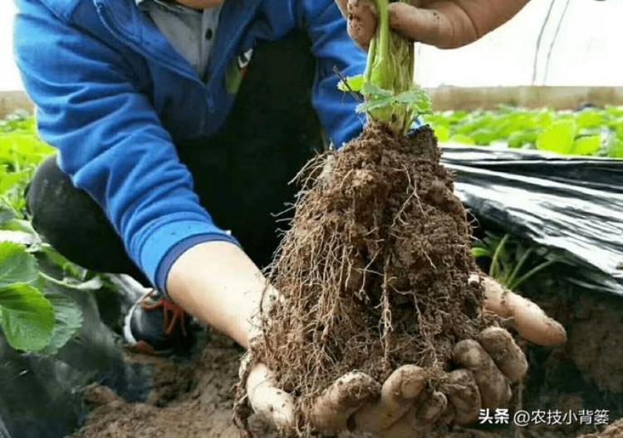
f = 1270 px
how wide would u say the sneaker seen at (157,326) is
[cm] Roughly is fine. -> roughly 10 centimetres
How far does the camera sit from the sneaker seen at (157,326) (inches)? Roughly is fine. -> roughly 72 inches
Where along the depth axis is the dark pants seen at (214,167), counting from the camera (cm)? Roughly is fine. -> roughly 177 centimetres
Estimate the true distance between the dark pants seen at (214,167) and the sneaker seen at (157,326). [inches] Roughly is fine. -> roughly 10 inches
